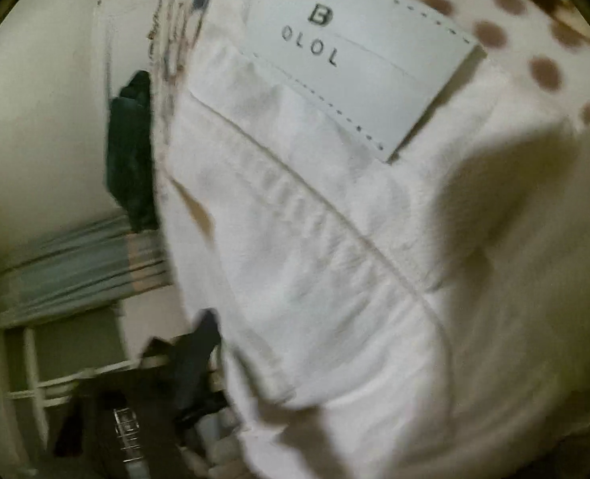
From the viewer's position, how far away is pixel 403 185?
0.203ft

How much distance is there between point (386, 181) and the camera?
0.065m

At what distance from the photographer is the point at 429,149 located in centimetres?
5.3

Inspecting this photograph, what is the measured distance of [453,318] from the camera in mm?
60

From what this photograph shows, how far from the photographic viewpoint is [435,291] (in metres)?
0.064

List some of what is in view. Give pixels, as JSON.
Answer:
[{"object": "pants", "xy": [336, 255]}]

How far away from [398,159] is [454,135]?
0.018 meters

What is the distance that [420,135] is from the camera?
0.053 meters

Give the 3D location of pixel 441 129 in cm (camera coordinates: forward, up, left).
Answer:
(4.8, 2.7, -3.5)

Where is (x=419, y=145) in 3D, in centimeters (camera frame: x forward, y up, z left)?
(5.5, 2.5, -3.2)

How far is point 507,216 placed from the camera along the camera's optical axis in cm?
4.3

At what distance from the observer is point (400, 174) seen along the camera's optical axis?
0.062 meters
